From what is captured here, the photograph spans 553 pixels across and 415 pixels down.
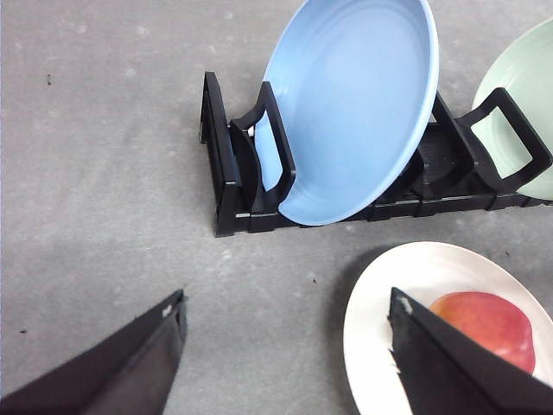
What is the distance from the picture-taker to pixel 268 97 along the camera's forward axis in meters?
0.35

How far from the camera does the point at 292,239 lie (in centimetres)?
36.3

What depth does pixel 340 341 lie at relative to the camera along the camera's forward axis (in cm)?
32.2

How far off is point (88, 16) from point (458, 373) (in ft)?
1.74

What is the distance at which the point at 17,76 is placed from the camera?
389 mm

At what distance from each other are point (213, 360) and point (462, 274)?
0.783 feet

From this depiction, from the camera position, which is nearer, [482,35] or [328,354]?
[328,354]

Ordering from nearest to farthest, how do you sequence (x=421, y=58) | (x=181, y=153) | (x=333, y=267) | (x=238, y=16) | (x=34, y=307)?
1. (x=421, y=58)
2. (x=34, y=307)
3. (x=333, y=267)
4. (x=181, y=153)
5. (x=238, y=16)

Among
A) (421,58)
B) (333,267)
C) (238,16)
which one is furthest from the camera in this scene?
(238,16)

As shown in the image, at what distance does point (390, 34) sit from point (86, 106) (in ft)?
0.96

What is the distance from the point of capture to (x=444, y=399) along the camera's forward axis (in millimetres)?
88

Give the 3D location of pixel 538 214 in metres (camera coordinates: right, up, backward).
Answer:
(0.290, -0.009, -0.457)

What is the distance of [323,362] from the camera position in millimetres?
310

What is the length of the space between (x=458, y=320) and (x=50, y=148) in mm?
370

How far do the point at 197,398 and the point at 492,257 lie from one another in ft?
1.03

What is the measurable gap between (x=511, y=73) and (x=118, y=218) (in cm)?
45.4

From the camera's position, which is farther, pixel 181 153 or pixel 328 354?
pixel 181 153

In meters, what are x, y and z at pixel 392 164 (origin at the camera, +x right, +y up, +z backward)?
(0.070, 0.028, -0.260)

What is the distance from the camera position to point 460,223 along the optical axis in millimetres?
422

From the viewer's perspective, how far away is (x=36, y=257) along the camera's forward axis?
0.30 meters

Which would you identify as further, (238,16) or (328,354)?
(238,16)

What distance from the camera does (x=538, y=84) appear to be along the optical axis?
0.45m

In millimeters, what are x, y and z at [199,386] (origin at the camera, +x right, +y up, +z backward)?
(-63, -128, -280)
